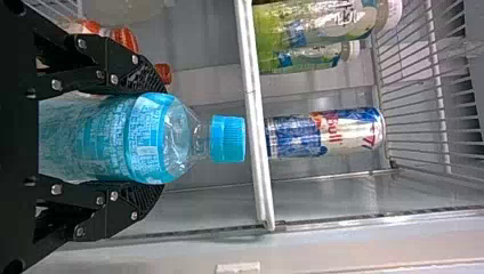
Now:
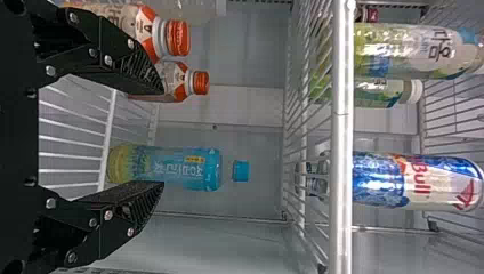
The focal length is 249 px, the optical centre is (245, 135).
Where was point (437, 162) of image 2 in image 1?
[348, 114]
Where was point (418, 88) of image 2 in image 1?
[355, 46]
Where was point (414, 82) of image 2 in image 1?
[351, 42]
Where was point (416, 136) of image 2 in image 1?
[374, 86]
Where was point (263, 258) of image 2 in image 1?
[231, 212]
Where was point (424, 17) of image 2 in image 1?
out of view
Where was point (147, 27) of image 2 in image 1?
hidden
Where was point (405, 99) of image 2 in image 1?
[346, 57]
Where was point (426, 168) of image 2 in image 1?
[338, 120]
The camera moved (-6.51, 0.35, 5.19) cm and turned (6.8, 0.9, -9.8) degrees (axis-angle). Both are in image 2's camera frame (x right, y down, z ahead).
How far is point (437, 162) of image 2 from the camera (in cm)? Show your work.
Same point in image 1: (348, 114)
Lens distortion: small
Corrected for the turn = (348, 114) rotated by (-6.8, -0.9, 9.8) degrees = (343, 161)
Parallax in x = 343 - 437 = -94 px
Pixels from centre = 343 - 245 = 98 px
Depth = (focal length × move right - pixels from centre × move ahead) / parallax = (249 × (-6.51) - 98 × 5.19) / (-94) = (-1620.99 - 508.62) / (-94) = -2129.61 / (-94) = 22.7 cm
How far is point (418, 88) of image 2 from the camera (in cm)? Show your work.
Same point in image 1: (355, 46)
Lens distortion: small
Corrected for the turn = (355, 46) rotated by (-6.8, -0.9, 9.8) degrees = (358, 97)
Parallax in x = 358 - 418 = -60 px
Pixels from centre = 358 - 245 = 113 px
Depth = (focal length × move right - pixels from centre × move ahead) / parallax = (249 × (-6.51) - 113 × 5.19) / (-60) = (-1620.99 - 586.47) / (-60) = -2207.46 / (-60) = 36.8 cm
